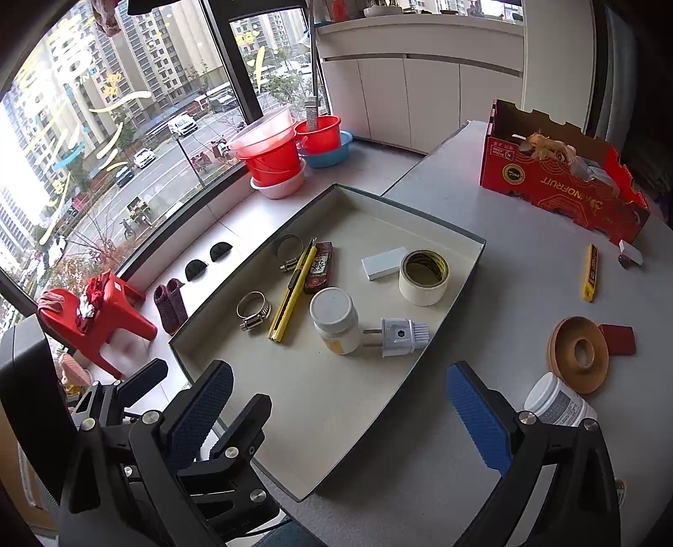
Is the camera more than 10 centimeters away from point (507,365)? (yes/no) yes
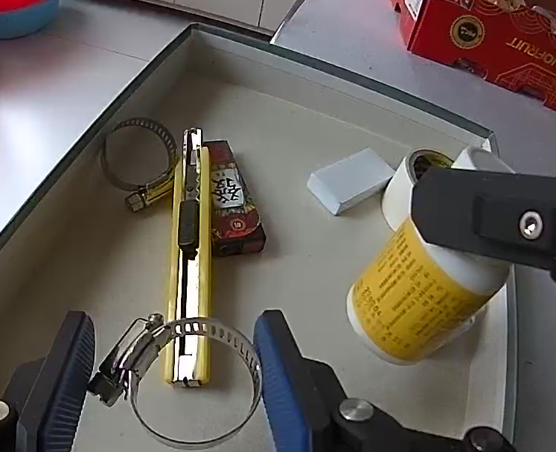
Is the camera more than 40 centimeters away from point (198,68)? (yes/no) no
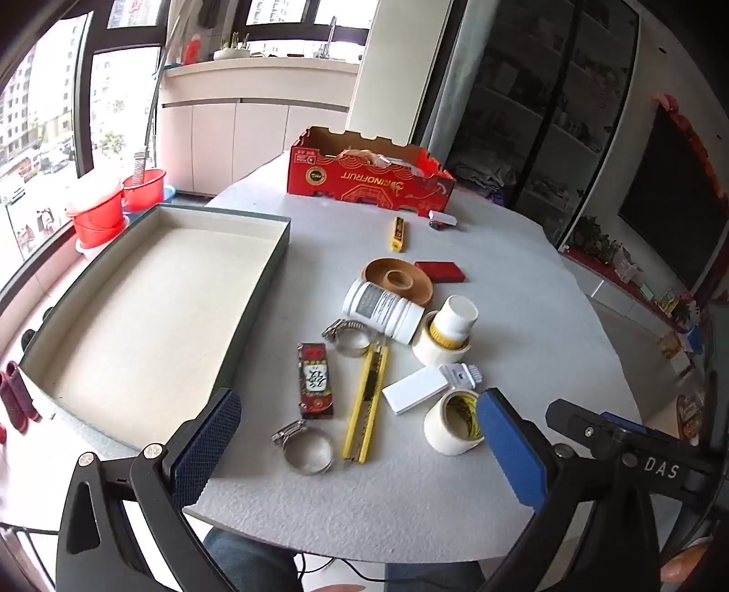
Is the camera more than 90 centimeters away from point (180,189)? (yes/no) yes
